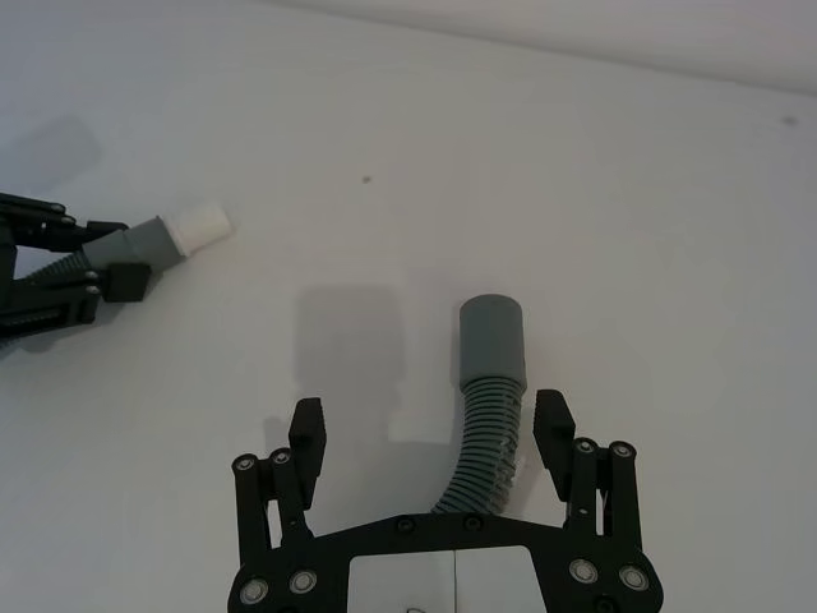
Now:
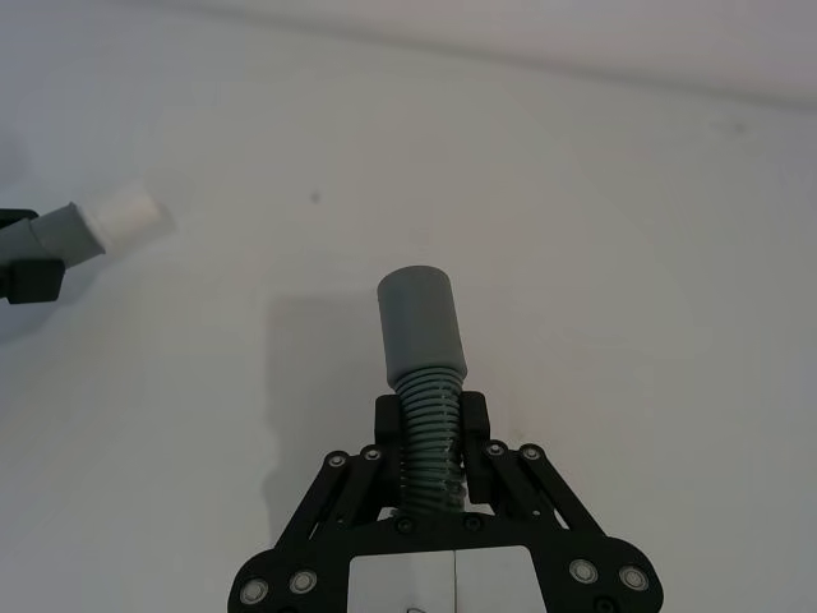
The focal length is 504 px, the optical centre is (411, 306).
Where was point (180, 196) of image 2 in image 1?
[249, 213]
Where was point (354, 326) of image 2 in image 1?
[400, 334]
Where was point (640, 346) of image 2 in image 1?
[662, 365]
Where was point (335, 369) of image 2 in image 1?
[382, 372]
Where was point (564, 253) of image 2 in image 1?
[593, 276]
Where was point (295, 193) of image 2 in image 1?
[350, 214]
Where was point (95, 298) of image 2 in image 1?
[172, 300]
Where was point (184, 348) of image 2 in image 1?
[249, 347]
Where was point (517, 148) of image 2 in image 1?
[552, 180]
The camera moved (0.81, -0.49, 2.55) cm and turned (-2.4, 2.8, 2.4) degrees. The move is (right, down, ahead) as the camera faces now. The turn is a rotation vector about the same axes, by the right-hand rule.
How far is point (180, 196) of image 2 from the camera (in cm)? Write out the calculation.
Same point in image 1: (249, 213)
Lens distortion: small
Without the rotation = (249, 213) rotated by (2.4, -2.8, -2.4) degrees = (216, 197)
Shift in x = 216 - 180 = 36 px
Pixels from centre = 216 - 411 = -195 px
Depth = (focal length * move right - pixels from centre * move ahead) / shift = (504 * 0.81 - (-195) * 2.55) / 36 = (408.24 - (-497.25)) / 36 = 905.49 / 36 = 25.2 cm
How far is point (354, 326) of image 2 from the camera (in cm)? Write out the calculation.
Same point in image 1: (400, 334)
Lens distortion: small
Without the rotation = (400, 334) rotated by (2.4, -2.8, -2.4) degrees = (376, 314)
Shift in x = 376 - 354 = 22 px
Pixels from centre = 376 - 411 = -35 px
Depth = (focal length * move right - pixels from centre * move ahead) / shift = (504 * 0.81 - (-35) * 2.55) / 22 = (408.24 - (-89.25)) / 22 = 497.49 / 22 = 22.6 cm
